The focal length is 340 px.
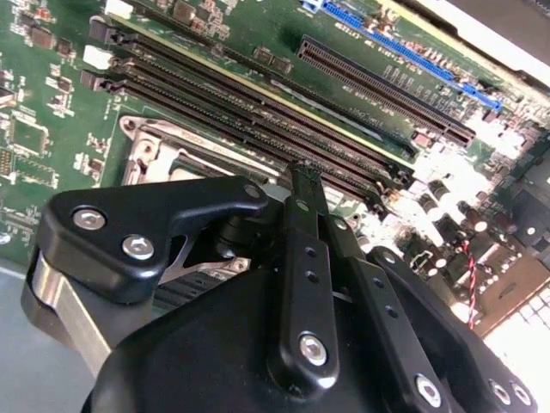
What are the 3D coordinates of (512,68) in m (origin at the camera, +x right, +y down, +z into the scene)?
(0.060, -0.034, 0.085)

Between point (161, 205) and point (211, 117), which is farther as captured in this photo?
point (211, 117)

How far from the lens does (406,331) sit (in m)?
0.08

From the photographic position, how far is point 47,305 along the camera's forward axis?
0.253 feet

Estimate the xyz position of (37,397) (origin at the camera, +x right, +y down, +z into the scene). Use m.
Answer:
(-0.115, 0.093, 0.164)

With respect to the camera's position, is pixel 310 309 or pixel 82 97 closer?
pixel 310 309

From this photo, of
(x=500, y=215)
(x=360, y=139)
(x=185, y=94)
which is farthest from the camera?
(x=500, y=215)

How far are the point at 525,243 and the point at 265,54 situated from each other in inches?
6.41

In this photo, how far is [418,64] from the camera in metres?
0.14

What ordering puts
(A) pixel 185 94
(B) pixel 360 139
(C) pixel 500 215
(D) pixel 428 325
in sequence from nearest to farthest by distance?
(D) pixel 428 325, (B) pixel 360 139, (A) pixel 185 94, (C) pixel 500 215

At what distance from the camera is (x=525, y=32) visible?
7.8 centimetres

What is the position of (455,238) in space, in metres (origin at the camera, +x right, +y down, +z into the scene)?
(0.094, 0.018, 0.176)

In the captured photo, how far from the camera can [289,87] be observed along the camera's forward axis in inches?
5.72

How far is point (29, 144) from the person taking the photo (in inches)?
6.76

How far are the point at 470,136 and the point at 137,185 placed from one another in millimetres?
143

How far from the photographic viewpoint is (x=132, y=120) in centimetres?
16.3

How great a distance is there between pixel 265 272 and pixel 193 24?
0.11m

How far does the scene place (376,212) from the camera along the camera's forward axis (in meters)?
0.17

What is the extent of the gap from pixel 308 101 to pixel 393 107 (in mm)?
39

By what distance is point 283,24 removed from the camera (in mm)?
142

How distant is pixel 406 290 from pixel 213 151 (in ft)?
0.36

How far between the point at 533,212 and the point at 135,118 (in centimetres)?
20.5

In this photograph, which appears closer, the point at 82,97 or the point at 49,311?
the point at 49,311
